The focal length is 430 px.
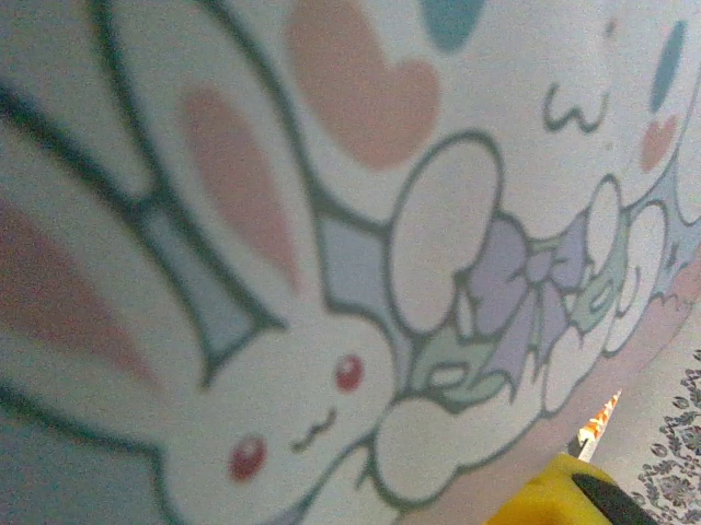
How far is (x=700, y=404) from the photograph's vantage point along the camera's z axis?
472 millimetres

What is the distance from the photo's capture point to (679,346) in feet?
1.641

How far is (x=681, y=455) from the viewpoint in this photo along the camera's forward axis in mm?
466

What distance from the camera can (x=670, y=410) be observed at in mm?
485

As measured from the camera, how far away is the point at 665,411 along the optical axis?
19.17 inches

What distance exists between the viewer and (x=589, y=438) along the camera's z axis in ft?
1.018

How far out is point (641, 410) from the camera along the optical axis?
50.0cm

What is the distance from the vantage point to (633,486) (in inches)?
18.90
